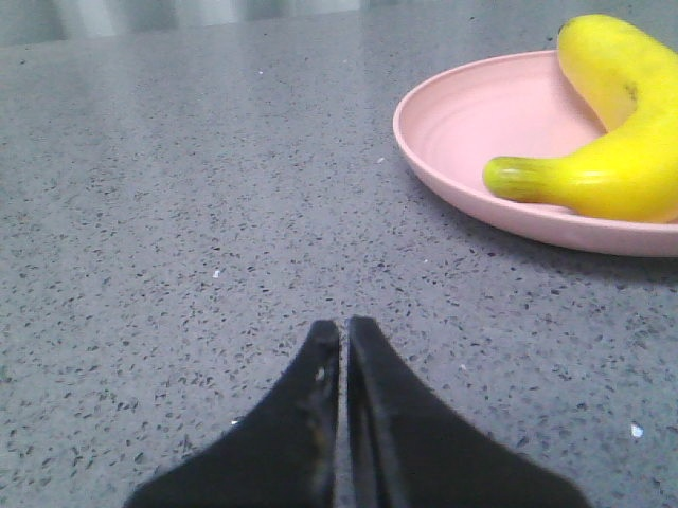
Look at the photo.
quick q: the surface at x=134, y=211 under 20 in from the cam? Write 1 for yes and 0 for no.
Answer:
1
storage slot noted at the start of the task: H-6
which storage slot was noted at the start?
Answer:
the storage slot noted was H-6.
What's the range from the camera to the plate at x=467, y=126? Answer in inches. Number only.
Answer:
12.0
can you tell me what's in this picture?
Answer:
a yellow banana sits on a pink plate on a speckled grey surface, with the dark gripper tips poking in at the bottom.
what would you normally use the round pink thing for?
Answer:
serving or holding food
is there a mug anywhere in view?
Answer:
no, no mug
